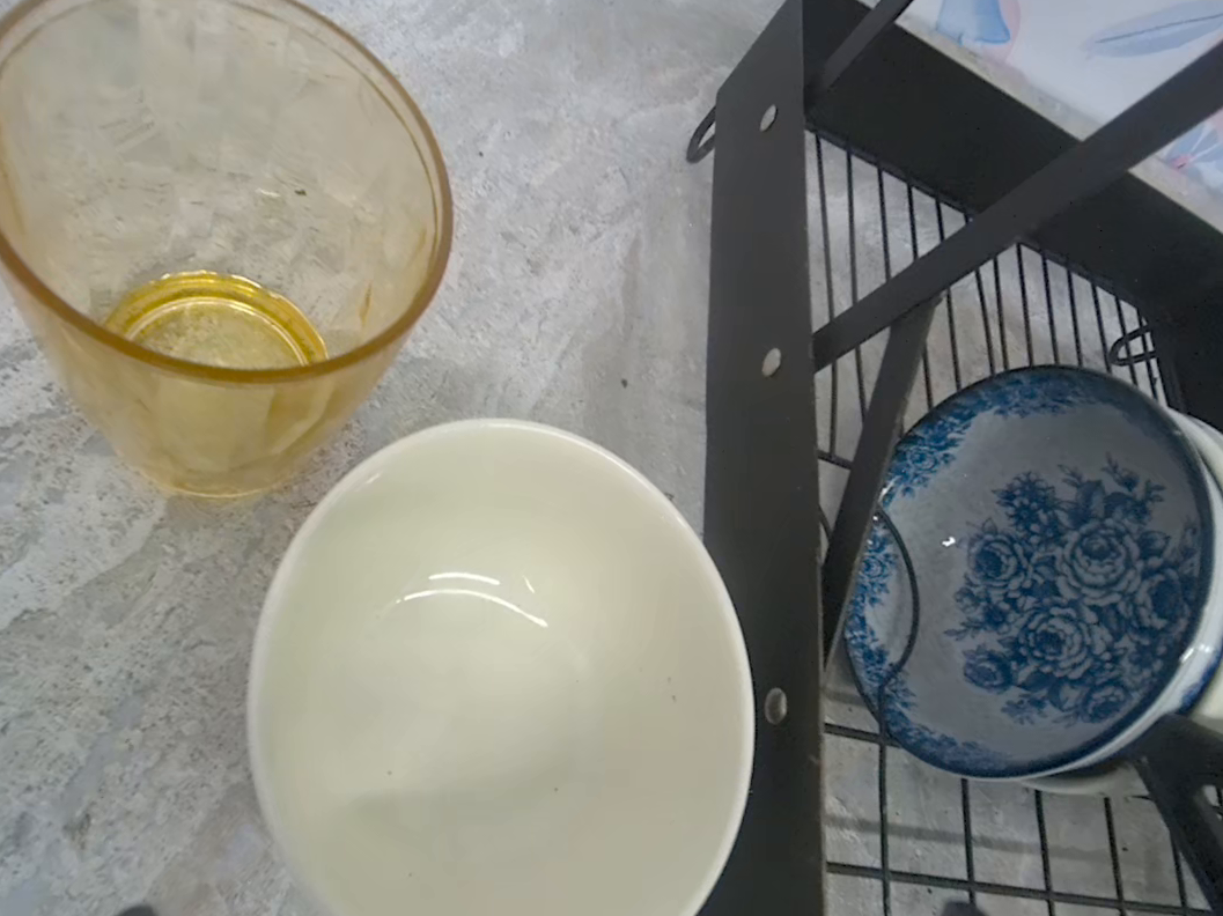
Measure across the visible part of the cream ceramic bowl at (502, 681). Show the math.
True size ~ 11.3 cm
Edge pixels: (252, 670), (751, 758)
Apparent size = sqrt((751 - 252)**2 + (758 - 670)**2) = 507 px
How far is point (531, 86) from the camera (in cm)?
30.8
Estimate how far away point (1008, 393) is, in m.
0.255
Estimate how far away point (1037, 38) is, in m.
0.500
